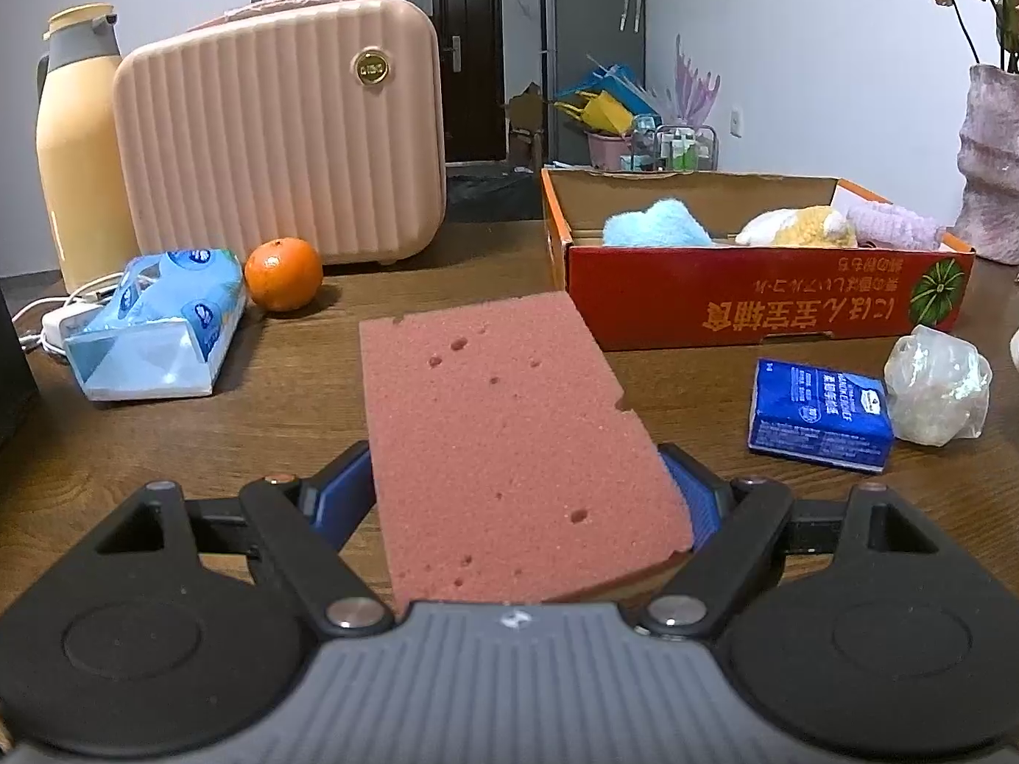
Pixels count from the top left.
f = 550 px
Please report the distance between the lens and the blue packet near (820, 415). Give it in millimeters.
about 233 mm
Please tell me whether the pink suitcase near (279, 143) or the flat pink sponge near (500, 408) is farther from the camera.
the pink suitcase
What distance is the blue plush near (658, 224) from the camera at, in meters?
about 0.332 m
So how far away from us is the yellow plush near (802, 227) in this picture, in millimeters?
about 360 mm
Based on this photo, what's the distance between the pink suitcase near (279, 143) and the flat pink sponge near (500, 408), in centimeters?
about 37.7 cm
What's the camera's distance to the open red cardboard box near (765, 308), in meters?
about 0.331 m
